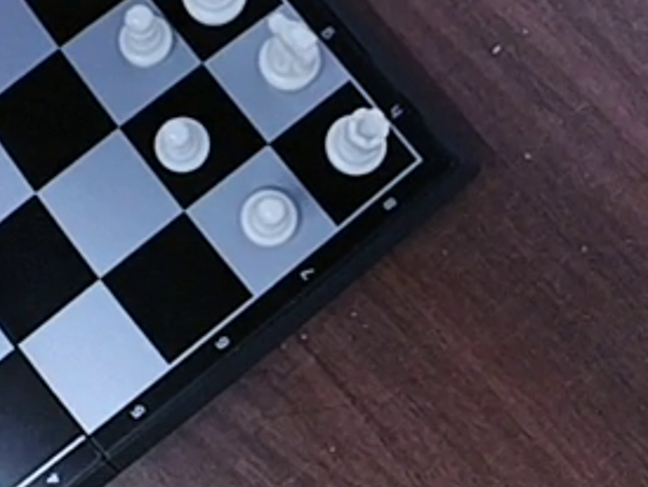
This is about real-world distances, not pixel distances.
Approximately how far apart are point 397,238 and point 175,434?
0.295ft

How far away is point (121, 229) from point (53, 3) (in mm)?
73

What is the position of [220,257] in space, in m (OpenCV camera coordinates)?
(-0.030, 0.004, 0.228)

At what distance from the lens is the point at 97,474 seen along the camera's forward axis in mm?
220

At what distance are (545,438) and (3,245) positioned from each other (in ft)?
0.58

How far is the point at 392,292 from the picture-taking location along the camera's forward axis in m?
0.25

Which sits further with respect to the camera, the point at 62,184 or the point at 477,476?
the point at 477,476

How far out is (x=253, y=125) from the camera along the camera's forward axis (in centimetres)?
23.2

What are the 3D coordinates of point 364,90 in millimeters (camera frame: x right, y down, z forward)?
(12, -46, 236)

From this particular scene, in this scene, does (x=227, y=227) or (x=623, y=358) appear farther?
(x=623, y=358)

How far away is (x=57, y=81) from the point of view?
0.746ft

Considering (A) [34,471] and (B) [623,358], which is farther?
(B) [623,358]

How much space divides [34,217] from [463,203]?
0.13 meters

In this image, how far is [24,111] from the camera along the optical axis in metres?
0.23

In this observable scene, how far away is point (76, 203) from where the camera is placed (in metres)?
0.23

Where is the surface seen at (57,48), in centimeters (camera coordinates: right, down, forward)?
(-8.1, -5.7, 22.8)

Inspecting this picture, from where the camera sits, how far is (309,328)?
0.806 feet

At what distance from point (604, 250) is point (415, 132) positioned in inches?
3.10

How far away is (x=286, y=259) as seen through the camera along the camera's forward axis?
0.23 meters

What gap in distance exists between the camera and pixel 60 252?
0.733ft
